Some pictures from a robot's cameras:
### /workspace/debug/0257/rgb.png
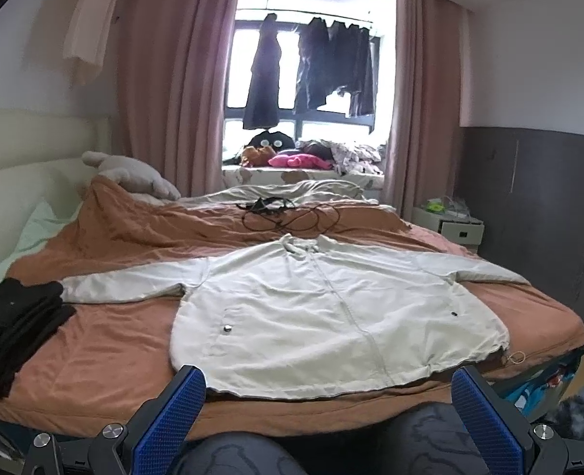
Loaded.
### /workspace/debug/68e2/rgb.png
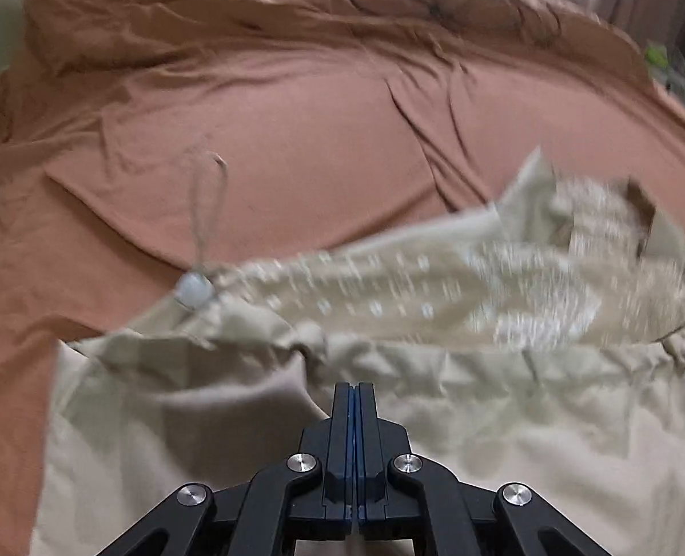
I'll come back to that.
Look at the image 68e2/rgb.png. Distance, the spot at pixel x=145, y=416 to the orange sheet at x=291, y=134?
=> Approximately 0.25 meters
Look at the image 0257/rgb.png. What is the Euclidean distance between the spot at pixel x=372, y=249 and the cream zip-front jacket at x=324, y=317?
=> Approximately 0.52 meters
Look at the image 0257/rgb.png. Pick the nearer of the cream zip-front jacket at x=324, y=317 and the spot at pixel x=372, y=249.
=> The cream zip-front jacket at x=324, y=317
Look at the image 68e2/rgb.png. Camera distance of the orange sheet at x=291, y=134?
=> Approximately 0.29 meters
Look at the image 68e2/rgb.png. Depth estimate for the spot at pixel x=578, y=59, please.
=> Approximately 0.46 meters
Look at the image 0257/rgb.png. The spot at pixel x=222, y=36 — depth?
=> Approximately 1.63 meters
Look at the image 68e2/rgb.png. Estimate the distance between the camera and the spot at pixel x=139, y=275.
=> Approximately 0.20 meters
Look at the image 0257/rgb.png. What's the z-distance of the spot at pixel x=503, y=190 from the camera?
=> Approximately 1.66 meters
